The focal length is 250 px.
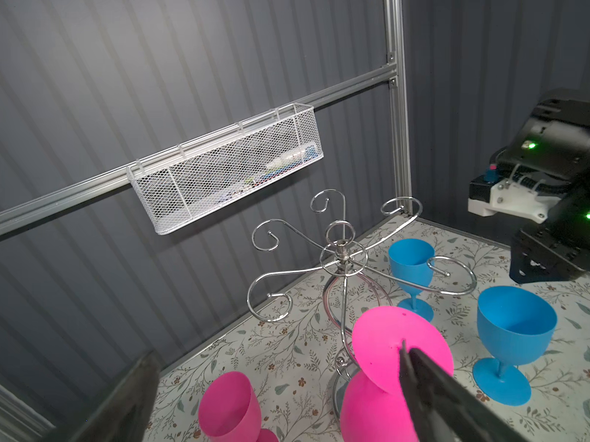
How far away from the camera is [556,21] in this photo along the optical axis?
1.625 ft

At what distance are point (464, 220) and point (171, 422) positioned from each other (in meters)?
0.95

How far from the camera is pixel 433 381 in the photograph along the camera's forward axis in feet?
0.26

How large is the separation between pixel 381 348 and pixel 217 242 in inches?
20.05

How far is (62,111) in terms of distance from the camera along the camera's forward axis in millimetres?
414

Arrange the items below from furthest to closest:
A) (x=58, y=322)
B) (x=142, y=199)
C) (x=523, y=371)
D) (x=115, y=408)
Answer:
(x=58, y=322)
(x=523, y=371)
(x=142, y=199)
(x=115, y=408)

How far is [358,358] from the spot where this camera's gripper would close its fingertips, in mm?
137

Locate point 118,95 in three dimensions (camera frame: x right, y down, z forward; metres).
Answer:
(-0.334, -0.222, 0.447)

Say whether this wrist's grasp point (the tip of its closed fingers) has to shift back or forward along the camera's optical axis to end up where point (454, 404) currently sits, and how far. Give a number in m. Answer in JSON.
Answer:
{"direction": "back", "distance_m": 0.024}

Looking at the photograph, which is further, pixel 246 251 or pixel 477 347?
pixel 246 251

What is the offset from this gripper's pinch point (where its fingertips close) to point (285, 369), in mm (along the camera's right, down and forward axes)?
(-16, 259, 460)

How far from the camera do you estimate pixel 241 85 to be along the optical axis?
1.837ft

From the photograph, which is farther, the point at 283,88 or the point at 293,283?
the point at 293,283

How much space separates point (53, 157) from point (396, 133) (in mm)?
912

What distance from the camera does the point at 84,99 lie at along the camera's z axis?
0.42 m

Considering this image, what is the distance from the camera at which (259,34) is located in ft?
1.80

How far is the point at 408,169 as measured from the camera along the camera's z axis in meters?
0.91

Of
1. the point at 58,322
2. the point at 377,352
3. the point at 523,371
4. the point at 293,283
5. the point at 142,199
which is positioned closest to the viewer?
the point at 377,352

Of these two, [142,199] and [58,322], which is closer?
[142,199]

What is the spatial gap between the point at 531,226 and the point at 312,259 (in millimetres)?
578

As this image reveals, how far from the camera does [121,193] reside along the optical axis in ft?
1.62

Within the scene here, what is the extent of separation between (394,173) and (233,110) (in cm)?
62.5

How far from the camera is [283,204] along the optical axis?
28.11 inches

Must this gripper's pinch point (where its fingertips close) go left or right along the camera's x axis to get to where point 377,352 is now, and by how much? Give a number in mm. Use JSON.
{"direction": "right", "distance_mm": 74}

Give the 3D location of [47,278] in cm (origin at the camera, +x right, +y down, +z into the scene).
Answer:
(-49.7, 10.7, 46.5)

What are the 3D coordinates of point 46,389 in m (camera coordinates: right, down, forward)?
(-0.554, 0.351, 0.516)

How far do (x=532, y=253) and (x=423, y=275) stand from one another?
0.20 metres
